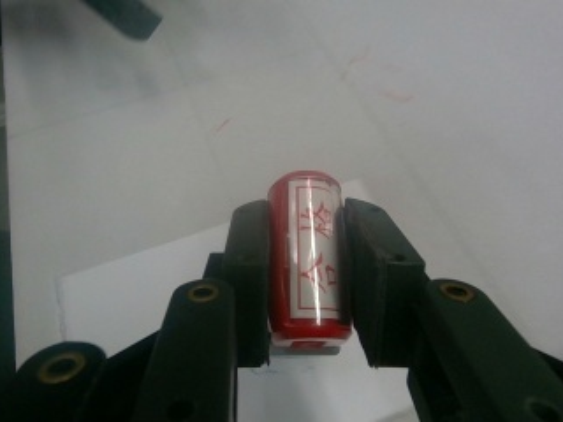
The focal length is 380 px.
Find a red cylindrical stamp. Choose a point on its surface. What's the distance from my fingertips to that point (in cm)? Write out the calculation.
Where the fingertips would meet: at (302, 232), depth ≈ 11.2 cm
Red cylindrical stamp: at (310, 315), depth ≈ 8.5 cm
Ahead = object depth - fingertip depth = 8.5 - 11.2 = -2.7 cm
Right of the fingertips ≈ 0.0 cm
Down from the fingertips ≈ 1.7 cm
Straight-line distance = sqrt(ahead^2 + right^2 + down^2) = sqrt((-2.7)^2 + 0.0^2 + 1.7^2) = 3.2 cm
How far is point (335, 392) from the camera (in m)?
0.144
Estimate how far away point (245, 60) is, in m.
0.243
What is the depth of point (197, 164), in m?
0.203
